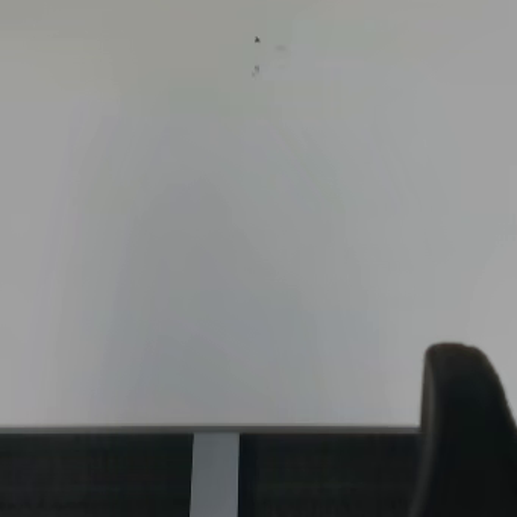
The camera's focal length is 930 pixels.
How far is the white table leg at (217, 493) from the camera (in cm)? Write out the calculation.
Real size ≈ 6.2 cm
Endpoints: (192, 493), (237, 494)
Size in the image = √((237 − 192)² + (494 − 493)²) = 45 px
Distance from the camera = focal length × real size ÷ size in the image = 930 × 6.2 ÷ 45 = 128.1 cm
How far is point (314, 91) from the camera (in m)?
0.565
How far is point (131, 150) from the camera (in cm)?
55.4
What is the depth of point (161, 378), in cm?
49.4
